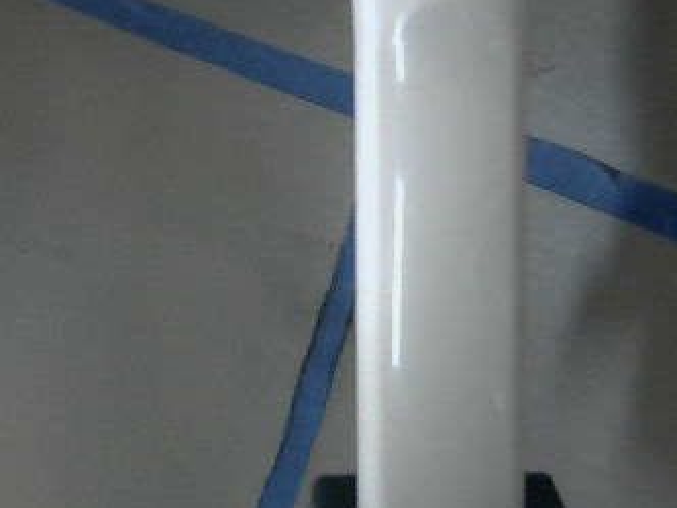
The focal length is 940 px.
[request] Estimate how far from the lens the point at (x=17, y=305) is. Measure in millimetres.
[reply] ~288 millimetres.
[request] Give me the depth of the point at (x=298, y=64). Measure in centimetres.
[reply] ~22.7 centimetres.
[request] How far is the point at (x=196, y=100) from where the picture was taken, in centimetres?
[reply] ~24.1 centimetres.
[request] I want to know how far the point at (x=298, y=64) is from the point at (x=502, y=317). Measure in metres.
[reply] ~0.118 metres.
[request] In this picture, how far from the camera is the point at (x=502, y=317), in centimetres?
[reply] ~12.7 centimetres.
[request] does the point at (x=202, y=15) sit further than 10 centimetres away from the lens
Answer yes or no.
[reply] Yes.
